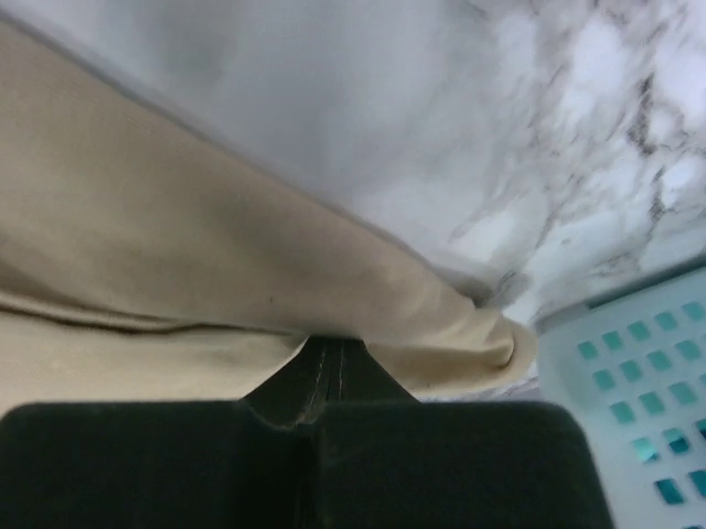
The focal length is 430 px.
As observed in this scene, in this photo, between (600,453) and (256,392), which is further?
(600,453)

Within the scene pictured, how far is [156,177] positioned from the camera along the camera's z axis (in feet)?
0.275

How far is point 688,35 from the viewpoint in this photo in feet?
0.274

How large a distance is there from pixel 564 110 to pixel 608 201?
49 mm

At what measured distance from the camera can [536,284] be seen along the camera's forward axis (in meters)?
0.168

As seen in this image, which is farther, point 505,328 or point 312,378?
point 505,328

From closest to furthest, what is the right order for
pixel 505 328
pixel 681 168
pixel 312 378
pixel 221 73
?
pixel 221 73
pixel 312 378
pixel 681 168
pixel 505 328

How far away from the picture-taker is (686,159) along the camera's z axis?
0.119m

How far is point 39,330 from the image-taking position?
108mm

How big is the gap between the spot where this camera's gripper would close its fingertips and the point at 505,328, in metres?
0.068

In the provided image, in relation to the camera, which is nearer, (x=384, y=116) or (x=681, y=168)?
(x=384, y=116)

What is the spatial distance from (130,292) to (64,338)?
0.026 metres

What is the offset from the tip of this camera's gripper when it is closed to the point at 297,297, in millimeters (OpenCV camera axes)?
(-10, -11, -27)

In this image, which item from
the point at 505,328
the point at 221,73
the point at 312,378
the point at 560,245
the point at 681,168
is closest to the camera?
the point at 221,73

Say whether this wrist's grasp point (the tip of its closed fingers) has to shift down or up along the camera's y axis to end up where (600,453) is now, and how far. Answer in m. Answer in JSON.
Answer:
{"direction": "down", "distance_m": 0.050}

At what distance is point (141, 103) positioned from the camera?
0.070 meters

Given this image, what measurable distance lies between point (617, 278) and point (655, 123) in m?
0.096

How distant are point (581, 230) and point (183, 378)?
138 mm

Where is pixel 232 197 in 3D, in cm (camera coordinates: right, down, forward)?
(-2.6, -1.5, 9.1)

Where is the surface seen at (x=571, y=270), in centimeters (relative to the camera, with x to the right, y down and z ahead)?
(8.2, 0.1, 16.4)

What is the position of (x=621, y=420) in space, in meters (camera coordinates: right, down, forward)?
(0.099, 0.057, 0.159)

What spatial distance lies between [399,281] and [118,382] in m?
0.092

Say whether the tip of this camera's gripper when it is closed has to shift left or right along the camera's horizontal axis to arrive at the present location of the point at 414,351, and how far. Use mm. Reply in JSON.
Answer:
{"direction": "right", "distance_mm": 27}

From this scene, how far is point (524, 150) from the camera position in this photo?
0.330 ft

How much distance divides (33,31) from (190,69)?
2.0cm

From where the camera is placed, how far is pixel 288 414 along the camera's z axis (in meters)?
0.070

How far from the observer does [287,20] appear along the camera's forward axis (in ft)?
0.210
